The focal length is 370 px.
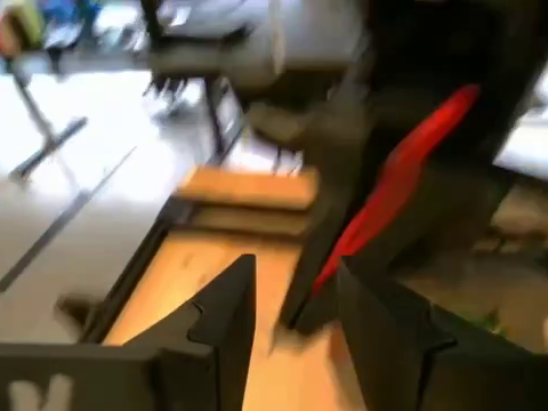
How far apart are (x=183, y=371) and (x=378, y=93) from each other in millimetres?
132

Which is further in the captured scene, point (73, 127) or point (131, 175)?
point (73, 127)

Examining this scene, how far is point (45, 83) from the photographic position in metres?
3.615

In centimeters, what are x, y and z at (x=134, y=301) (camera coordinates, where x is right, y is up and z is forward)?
(-18.4, -12.7, 47.3)

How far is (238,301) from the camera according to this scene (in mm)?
74

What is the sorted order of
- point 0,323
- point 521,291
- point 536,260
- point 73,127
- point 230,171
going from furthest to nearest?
point 73,127 > point 0,323 > point 230,171 > point 536,260 > point 521,291

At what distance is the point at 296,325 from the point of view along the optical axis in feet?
0.429

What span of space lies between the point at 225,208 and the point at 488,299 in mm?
366

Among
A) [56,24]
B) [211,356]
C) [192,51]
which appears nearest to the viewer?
[211,356]

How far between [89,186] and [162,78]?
1.734 m

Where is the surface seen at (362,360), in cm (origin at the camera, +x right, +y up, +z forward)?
(2.1, -3.7, 8.8)

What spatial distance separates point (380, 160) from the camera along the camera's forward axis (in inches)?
5.52

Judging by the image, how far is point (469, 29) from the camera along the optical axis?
0.120m

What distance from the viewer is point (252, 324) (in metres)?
0.093

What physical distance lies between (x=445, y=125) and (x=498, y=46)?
2.7cm

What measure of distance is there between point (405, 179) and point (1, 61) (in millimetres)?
2704

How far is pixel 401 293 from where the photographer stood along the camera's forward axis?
0.263 feet

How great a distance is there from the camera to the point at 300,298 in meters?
0.132

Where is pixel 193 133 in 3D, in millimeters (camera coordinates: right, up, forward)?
(-573, 512, 2597)

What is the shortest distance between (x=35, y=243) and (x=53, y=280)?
33.1 centimetres

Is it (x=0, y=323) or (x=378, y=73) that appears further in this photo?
(x=0, y=323)

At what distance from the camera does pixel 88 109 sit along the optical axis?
10.122 feet

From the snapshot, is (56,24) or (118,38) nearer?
(118,38)
